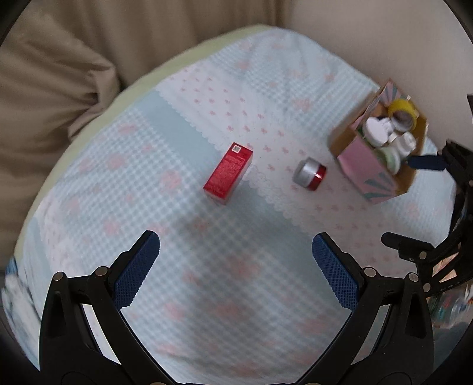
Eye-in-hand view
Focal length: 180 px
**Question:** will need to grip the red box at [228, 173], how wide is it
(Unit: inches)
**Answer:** 1.9 in

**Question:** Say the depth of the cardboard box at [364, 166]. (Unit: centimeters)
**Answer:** 28.7 cm

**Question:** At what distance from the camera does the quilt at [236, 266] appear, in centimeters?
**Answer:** 29.2 cm

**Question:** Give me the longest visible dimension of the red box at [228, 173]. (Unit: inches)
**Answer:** 4.2 in

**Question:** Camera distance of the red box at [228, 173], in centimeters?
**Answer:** 30.9 cm

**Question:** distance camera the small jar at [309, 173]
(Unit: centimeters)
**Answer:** 30.3 cm

